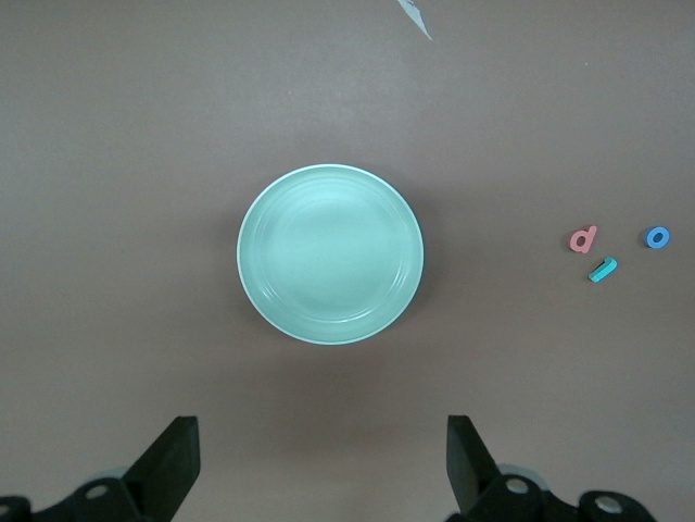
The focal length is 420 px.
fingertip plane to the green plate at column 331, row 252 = 12.1 in
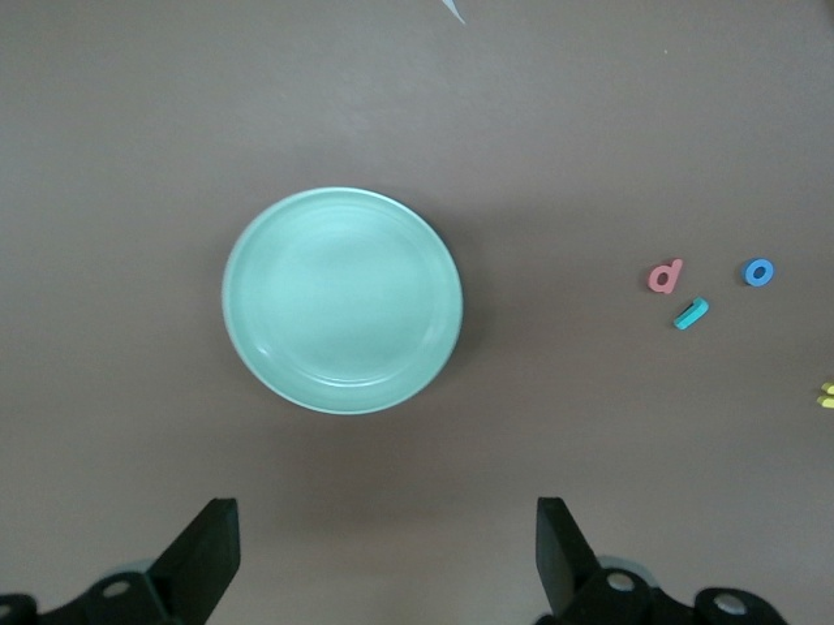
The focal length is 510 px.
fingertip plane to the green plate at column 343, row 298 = 11.1 in
